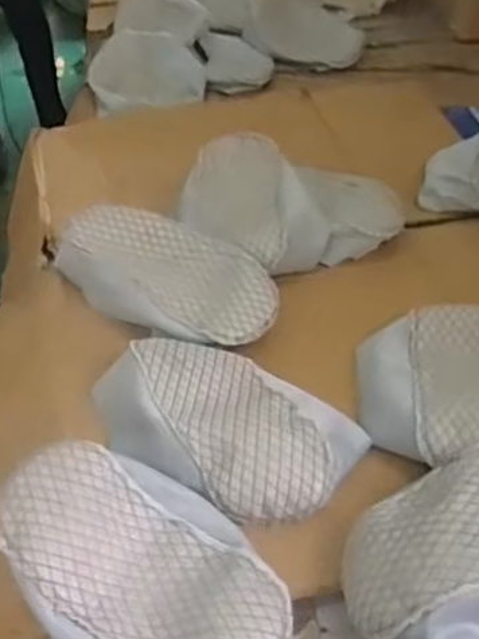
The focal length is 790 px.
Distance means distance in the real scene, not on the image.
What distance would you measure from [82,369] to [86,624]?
417mm

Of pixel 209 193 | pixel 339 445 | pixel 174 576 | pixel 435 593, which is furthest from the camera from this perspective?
pixel 209 193

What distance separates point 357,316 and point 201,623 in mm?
681

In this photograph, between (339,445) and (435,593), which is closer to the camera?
(435,593)

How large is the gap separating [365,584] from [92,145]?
0.955 metres

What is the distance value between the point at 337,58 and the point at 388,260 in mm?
659

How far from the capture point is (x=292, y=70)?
175.8cm

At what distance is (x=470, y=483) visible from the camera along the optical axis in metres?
0.778

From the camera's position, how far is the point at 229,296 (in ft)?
3.444

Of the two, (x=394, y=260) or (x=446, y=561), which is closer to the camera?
(x=446, y=561)

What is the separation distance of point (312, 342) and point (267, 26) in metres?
0.811

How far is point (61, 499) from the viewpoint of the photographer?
2.510ft

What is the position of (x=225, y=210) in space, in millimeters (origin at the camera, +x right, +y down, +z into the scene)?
(-22, -163, 1191)

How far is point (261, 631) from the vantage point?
0.688m

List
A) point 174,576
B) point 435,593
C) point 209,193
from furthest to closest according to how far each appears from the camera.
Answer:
point 209,193 → point 174,576 → point 435,593

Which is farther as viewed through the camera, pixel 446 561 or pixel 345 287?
pixel 345 287

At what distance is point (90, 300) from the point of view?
1.061m

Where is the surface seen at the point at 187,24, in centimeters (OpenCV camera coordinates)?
(-11.7, -66.1, 178.5)

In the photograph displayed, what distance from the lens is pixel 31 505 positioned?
2.494ft

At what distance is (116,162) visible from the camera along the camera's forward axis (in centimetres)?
138.4

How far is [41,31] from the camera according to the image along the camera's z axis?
263.8 centimetres

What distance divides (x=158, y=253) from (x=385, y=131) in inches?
23.16

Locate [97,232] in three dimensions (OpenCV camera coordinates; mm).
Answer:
(-198, -122, 1094)
